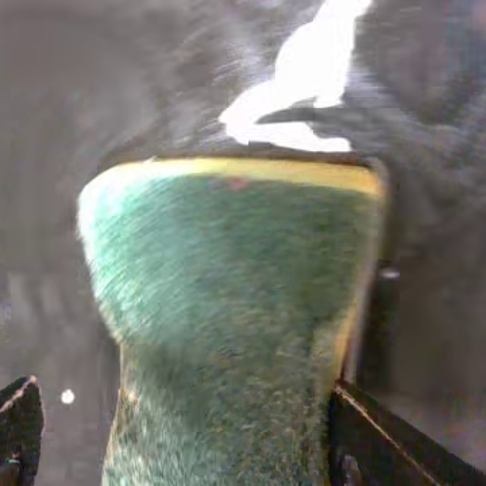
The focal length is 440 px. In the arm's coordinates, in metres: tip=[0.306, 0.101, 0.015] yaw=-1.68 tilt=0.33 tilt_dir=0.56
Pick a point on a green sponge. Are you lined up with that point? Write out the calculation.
Green sponge: at (231, 297)
Going straight down, the gripper lands at: (178, 402)
Offset right in the image ≈ 0.010 m
Offset up in the image ≈ 0.024 m
Image right, in the arm's axes = (cos(yaw), sin(yaw)) = (cos(-1.68), sin(-1.68)) = (-0.109, -0.994)
Image up, in the arm's axes = (-sin(yaw), cos(yaw)) = (0.994, -0.109)
Move = offset right · image right + offset up · image up = 0.010 · (-0.109, -0.994) + 0.024 · (0.994, -0.109) = (0.023, -0.013) m
Goal = tip + move = (0.306, 0.101) + (0.023, -0.013) = (0.329, 0.088) m
Distance to move = √(0.023² + (-0.013)²) = 0.026 m
Lined up (within 0.02 m)? 0.026 ≥ 0.02, so no
